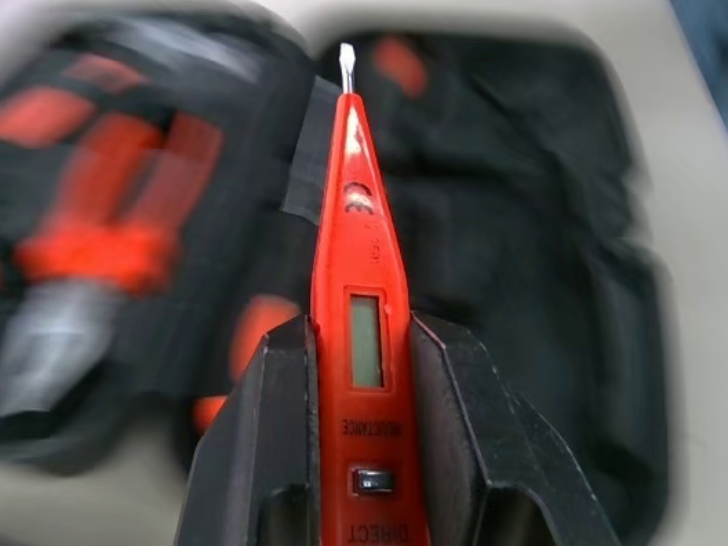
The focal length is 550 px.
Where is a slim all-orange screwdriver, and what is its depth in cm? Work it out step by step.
Location: (359, 338)
Endpoints: (316, 332), (410, 330)
Size in the image = sqrt((410 - 316)^2 + (332 - 330)^2) = 94 px
Physical size: about 1.5 cm
Distance = focal length * physical size / size in the image = 550 * 1.5 / 94 = 8.8 cm
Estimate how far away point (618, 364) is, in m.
0.16
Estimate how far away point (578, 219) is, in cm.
19.6
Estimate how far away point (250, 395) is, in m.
0.07
